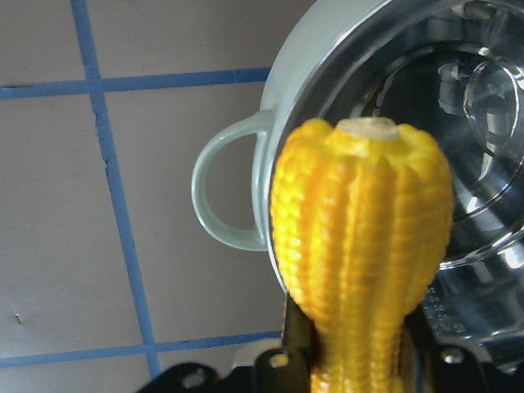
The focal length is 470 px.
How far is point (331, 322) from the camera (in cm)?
12.9
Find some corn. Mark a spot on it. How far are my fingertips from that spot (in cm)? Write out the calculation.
Where the fingertips would meet: pixel (350, 318), depth ≈ 16.0 cm
Corn: pixel (360, 239), depth ≈ 11.7 cm
Forward = object depth − fingertip depth = 11.7 − 16.0 = -4.3 cm
Right of the fingertips ≈ -0.1 cm
Down from the fingertips ≈ -3.5 cm
Distance = √(forward² + right² + down²) = √((-4.3)² + (-0.1)² + (-3.5)²) = 5.5 cm
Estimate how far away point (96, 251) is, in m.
0.377
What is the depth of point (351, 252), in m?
0.118
